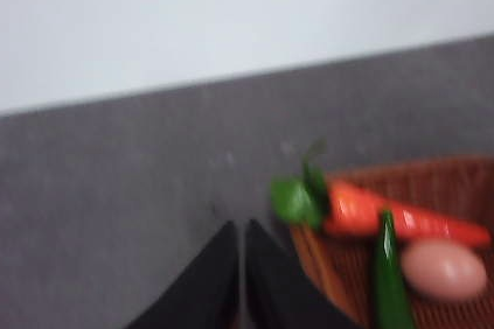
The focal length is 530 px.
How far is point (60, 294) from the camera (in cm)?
45.5
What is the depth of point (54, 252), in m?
0.498
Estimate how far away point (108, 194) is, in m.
0.567
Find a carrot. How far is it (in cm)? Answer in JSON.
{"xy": [356, 207], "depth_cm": 40.9}
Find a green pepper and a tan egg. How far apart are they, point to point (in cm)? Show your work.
Green pepper: at (395, 322), depth ≈ 35.5 cm
Tan egg: at (442, 270), depth ≈ 37.8 cm
Gap in the image plane ≈ 4.9 cm
Depth gap = 37.8 - 35.5 = 2.3 cm
Distance = √(gap in the image plane² + depth gap²) = √(4.9² + 2.3²) = 5.4 cm
